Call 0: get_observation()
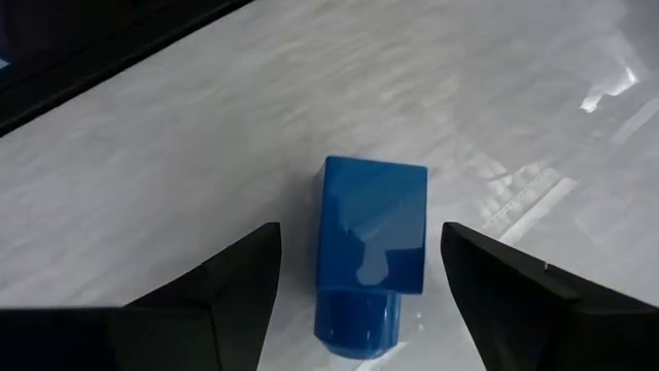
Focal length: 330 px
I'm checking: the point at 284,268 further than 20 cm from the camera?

No.

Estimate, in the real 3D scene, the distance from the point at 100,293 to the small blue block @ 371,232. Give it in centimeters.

About 9.5 cm.

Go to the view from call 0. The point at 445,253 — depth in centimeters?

About 10.4 cm.

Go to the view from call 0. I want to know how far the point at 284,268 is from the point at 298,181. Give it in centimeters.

About 3.3 cm.

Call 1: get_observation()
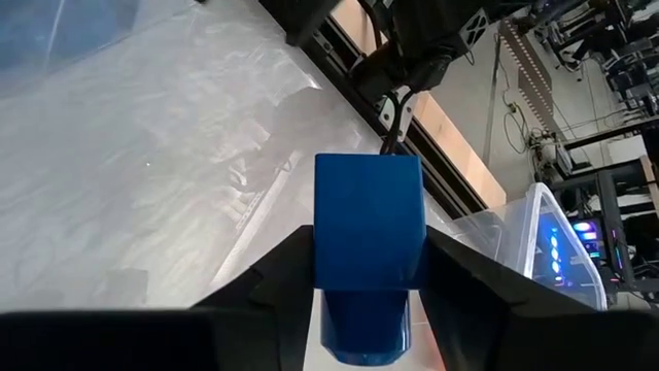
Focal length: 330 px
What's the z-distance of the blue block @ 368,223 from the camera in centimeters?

About 9.3 cm.

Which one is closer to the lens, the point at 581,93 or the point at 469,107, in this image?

The point at 469,107.

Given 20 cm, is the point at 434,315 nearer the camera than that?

Yes.

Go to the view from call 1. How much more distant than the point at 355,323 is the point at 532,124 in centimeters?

About 359.5 cm.

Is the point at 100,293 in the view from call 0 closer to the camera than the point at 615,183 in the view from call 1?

Yes.

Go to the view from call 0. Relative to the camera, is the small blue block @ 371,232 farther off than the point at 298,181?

No.

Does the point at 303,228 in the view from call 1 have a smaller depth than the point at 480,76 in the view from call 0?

Yes.

